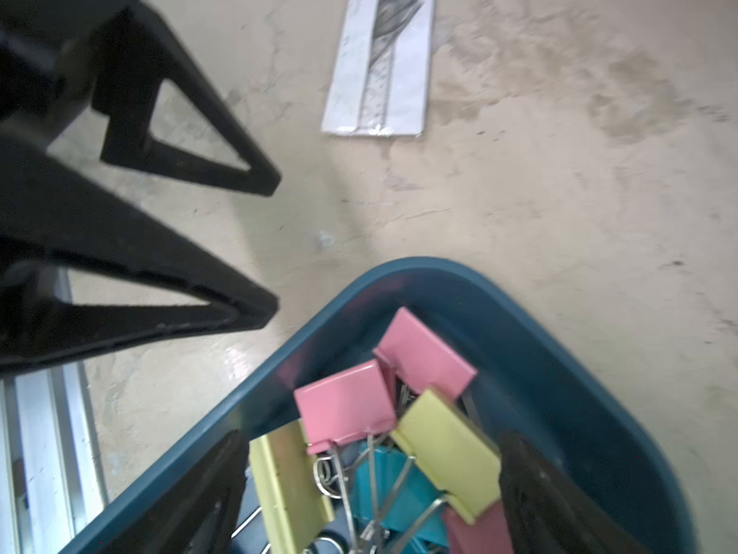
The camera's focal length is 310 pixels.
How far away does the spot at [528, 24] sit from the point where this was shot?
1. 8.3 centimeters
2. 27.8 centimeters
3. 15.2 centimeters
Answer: 2
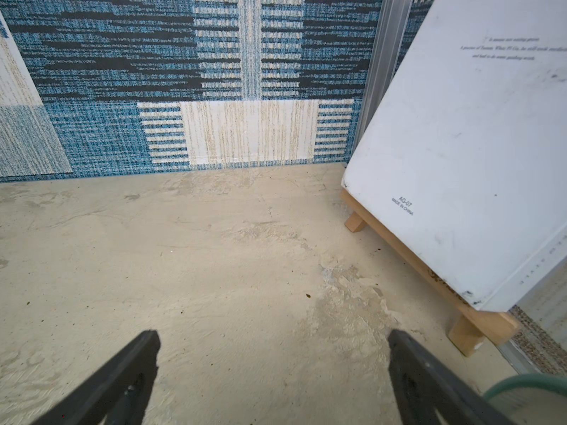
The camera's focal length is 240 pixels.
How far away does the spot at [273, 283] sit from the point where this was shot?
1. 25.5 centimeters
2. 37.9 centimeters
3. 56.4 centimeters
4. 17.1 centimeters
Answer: 1
